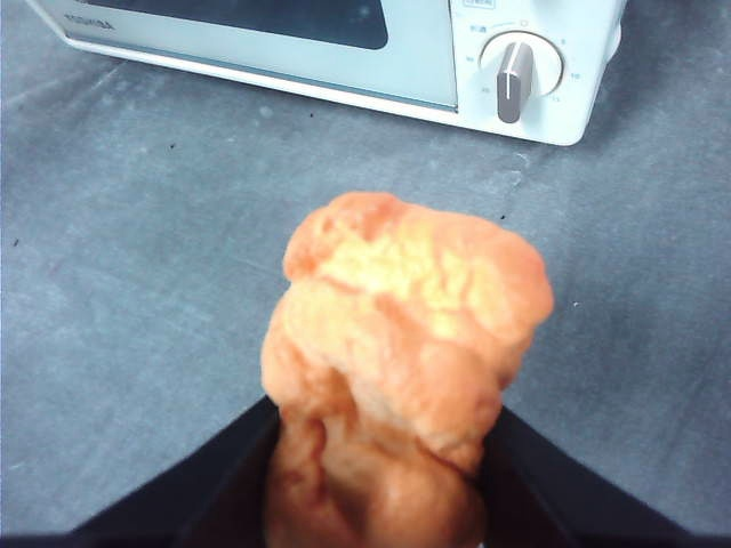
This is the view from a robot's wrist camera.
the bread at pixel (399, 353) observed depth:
8.4 cm
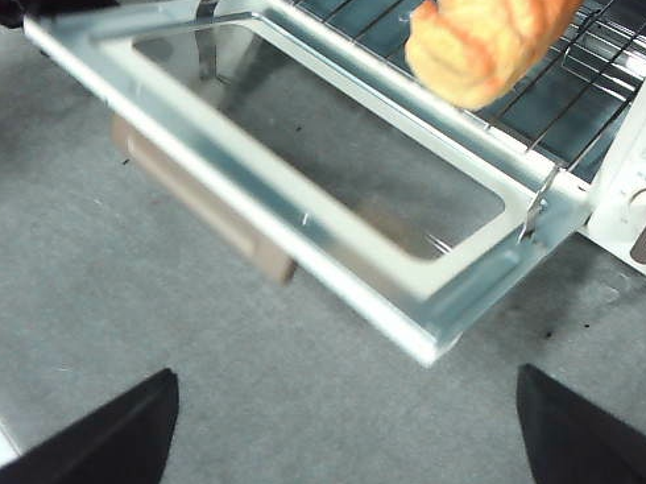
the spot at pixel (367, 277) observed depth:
25.3 cm
